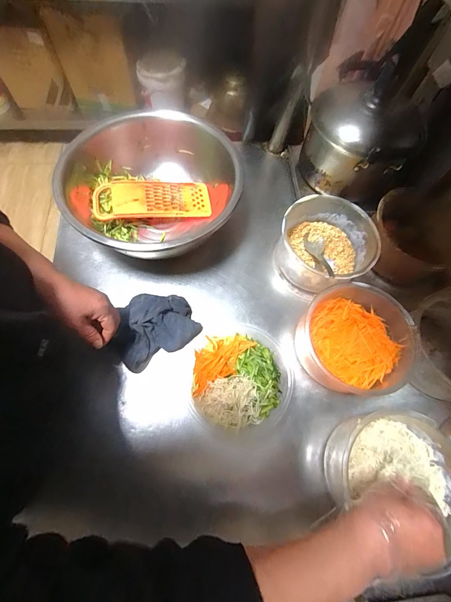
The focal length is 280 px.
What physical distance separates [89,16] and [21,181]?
897 mm

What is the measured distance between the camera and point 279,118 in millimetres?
647

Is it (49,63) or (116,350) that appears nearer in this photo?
(116,350)

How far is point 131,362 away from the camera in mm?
487

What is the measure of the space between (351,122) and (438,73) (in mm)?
161

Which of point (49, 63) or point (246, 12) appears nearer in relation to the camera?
point (246, 12)

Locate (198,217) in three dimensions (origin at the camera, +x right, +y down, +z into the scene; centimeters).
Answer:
(-6.0, -18.4, 61.4)

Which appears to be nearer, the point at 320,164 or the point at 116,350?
the point at 116,350

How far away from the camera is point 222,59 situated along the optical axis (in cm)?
125.3

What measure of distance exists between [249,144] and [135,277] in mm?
465

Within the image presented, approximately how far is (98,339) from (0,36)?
1702mm

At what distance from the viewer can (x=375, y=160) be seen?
0.491 metres

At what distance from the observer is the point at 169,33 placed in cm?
120.7

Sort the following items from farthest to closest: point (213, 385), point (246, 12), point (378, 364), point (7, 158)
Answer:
point (7, 158) > point (246, 12) > point (378, 364) > point (213, 385)

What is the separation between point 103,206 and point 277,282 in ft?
1.298

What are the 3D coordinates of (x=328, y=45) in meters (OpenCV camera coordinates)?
(0.208, -0.515, 0.548)

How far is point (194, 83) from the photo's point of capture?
140.4 cm

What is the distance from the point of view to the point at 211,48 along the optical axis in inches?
48.54

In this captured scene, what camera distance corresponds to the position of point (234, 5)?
3.393 feet

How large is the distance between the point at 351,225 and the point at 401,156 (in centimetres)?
13.9

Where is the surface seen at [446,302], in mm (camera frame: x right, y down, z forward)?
(411, 4, 531)

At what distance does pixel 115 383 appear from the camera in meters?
0.486

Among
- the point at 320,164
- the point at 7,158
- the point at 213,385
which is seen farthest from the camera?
the point at 7,158
